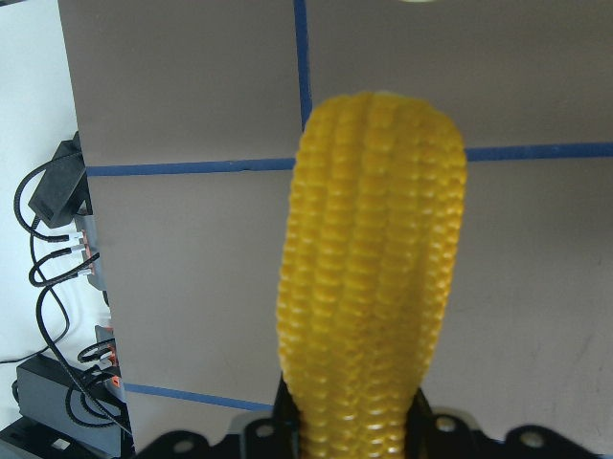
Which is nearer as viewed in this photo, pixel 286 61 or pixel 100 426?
pixel 286 61

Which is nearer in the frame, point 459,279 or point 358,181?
point 358,181

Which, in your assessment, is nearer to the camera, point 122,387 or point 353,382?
point 353,382

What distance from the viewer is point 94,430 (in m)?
0.581

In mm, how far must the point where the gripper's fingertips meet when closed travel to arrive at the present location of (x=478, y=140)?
230

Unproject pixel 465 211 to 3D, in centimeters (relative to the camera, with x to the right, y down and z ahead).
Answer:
(11.7, -1.3, 33.6)

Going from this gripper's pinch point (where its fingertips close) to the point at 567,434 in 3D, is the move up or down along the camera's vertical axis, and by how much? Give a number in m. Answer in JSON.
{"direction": "down", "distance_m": 0.104}

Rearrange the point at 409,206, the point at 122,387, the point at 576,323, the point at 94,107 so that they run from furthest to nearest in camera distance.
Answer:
the point at 122,387, the point at 94,107, the point at 576,323, the point at 409,206

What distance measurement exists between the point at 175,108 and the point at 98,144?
0.098 m

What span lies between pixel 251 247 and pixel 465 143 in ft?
0.660

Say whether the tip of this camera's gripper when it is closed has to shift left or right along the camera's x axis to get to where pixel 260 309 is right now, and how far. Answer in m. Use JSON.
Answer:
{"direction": "left", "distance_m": 0.059}

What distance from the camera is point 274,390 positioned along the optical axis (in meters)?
0.430

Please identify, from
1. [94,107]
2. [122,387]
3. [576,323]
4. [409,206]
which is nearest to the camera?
[409,206]

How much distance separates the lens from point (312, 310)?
0.117 m

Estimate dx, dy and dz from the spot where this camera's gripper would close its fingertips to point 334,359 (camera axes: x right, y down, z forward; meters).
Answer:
(-0.006, -0.024, -0.045)

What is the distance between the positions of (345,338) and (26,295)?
0.654m

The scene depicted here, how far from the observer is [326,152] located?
0.117 metres

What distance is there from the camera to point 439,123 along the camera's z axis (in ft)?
0.379

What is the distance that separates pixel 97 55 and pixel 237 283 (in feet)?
0.813

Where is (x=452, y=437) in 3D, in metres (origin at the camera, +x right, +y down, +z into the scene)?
(0.035, 0.051, 0.108)

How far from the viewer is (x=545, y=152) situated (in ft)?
1.014

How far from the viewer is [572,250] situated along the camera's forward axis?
317 mm

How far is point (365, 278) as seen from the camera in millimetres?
112

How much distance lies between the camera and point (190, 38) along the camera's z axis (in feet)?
1.232

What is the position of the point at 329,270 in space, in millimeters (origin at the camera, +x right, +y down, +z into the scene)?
(5, 11, 115)

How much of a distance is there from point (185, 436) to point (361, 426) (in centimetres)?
4.5

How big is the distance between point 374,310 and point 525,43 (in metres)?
0.268
